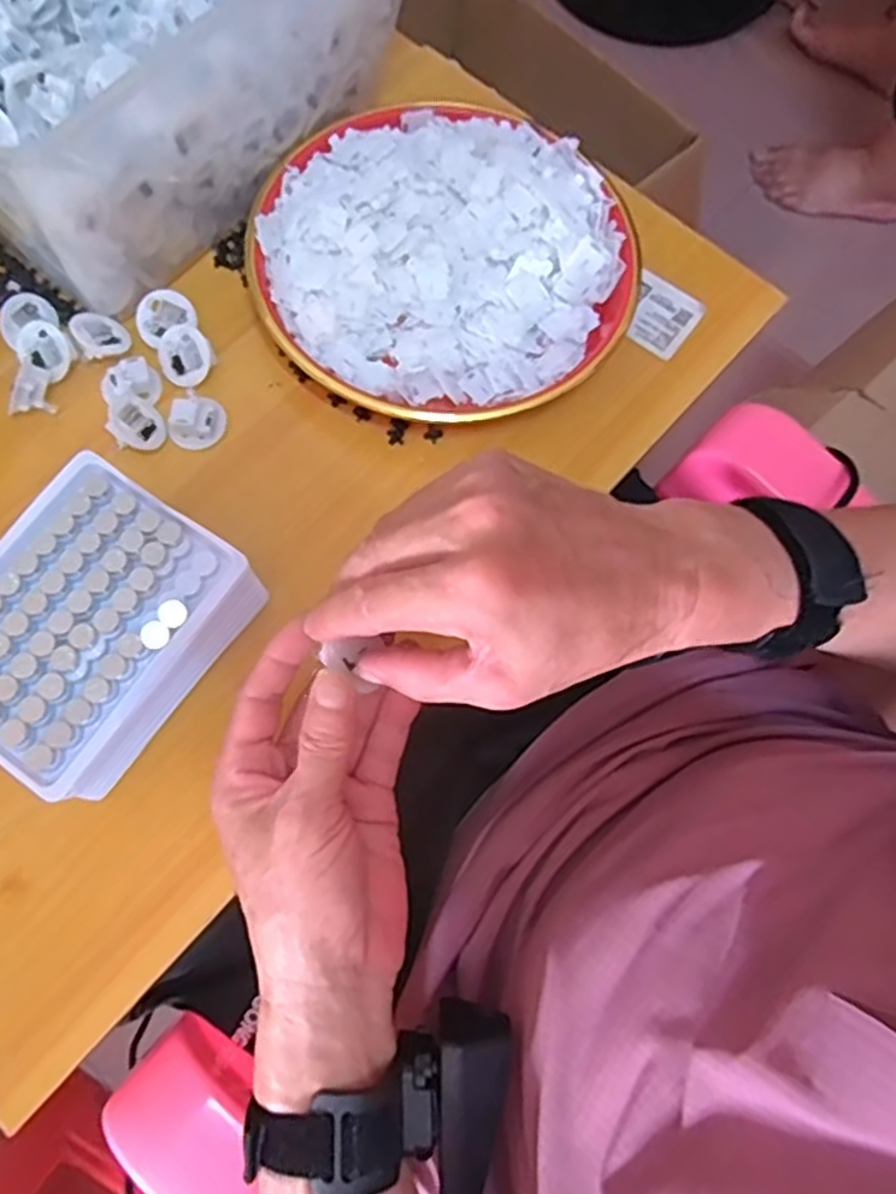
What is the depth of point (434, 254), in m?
0.438
